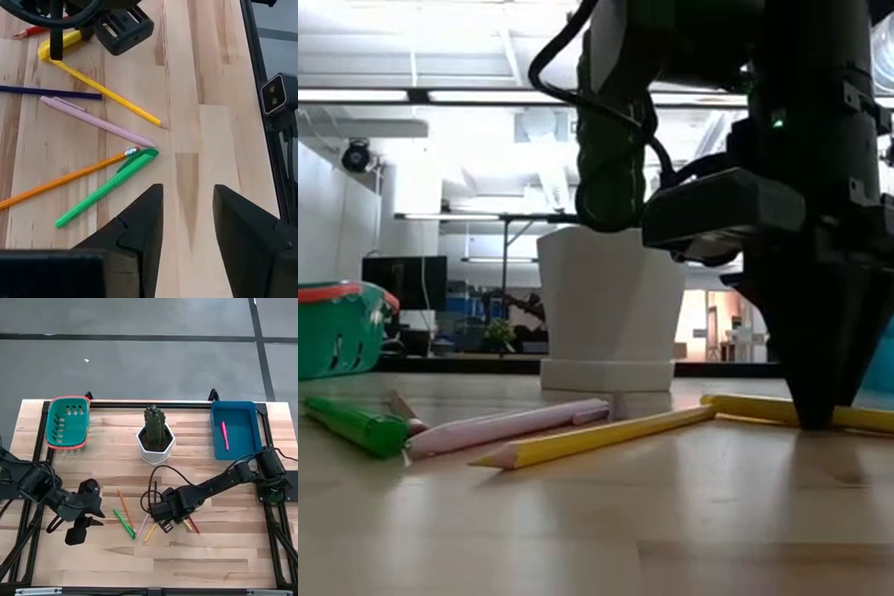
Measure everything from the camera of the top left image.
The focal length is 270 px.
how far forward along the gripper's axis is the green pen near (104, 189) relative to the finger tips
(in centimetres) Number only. 17.3
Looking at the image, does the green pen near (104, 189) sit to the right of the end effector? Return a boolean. false
